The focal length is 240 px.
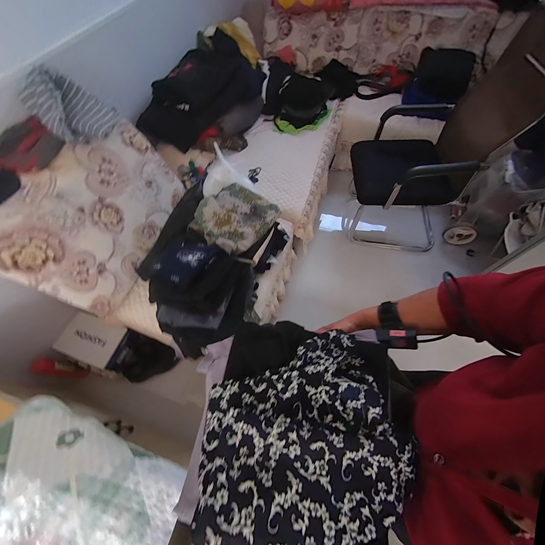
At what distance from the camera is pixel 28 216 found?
73.3cm

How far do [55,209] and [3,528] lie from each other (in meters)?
0.803

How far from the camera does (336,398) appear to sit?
0.288 metres

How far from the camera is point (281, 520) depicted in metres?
0.249

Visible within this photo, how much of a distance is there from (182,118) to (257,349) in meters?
1.363

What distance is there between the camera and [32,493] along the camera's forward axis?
19.41 inches

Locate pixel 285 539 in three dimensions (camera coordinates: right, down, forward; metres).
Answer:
(0.013, 0.275, 0.244)

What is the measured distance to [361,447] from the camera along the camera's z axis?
0.265 m

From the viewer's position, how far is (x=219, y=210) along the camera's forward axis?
864mm

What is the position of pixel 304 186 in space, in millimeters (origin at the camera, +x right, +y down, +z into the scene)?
(167, -454, 1253)

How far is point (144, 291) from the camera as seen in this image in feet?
3.392

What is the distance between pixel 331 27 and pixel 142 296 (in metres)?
1.931

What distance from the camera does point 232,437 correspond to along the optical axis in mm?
281

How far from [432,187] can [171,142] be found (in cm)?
129.3

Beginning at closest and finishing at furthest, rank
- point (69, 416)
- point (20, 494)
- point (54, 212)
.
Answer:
point (20, 494) < point (69, 416) < point (54, 212)

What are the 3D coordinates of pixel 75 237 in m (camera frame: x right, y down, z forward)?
(-0.674, -0.119, 0.811)

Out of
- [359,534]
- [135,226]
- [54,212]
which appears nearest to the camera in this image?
[359,534]

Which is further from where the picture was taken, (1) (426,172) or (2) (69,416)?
(1) (426,172)

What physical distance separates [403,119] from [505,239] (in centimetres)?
84.2

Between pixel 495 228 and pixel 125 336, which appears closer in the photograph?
pixel 125 336

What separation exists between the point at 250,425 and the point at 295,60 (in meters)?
2.157

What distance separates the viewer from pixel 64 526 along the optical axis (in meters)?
0.479
